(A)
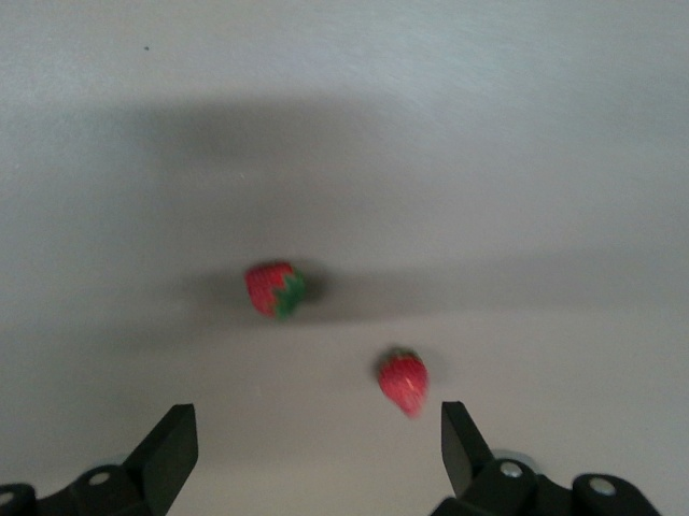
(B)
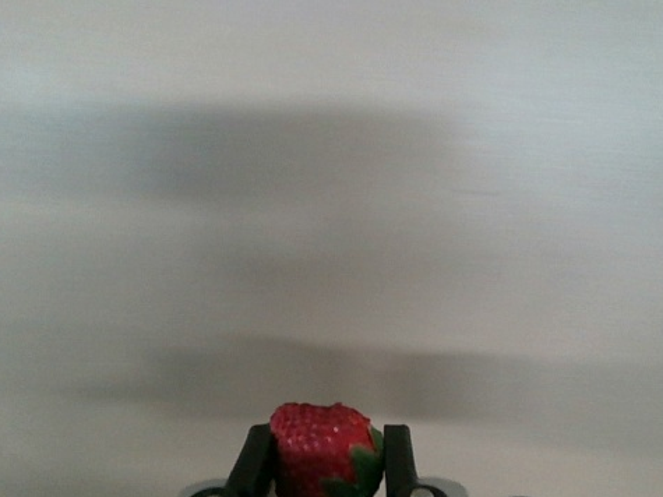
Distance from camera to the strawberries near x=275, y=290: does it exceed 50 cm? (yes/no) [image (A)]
No
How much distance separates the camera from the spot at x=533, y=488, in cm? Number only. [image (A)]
9.7
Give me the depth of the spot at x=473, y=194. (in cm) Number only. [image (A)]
23.6
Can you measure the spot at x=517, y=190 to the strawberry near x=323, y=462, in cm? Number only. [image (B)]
11.0
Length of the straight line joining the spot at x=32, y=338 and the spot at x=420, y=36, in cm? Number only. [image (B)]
18.8
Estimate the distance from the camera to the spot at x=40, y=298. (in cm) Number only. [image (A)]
25.9
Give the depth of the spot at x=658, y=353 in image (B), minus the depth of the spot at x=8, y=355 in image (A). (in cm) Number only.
-8.6
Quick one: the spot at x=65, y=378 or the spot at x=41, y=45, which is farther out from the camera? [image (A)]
spot at x=65, y=378
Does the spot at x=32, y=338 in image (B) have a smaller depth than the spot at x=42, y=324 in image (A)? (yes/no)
Yes
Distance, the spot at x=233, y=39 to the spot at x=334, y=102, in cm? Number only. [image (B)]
4.0
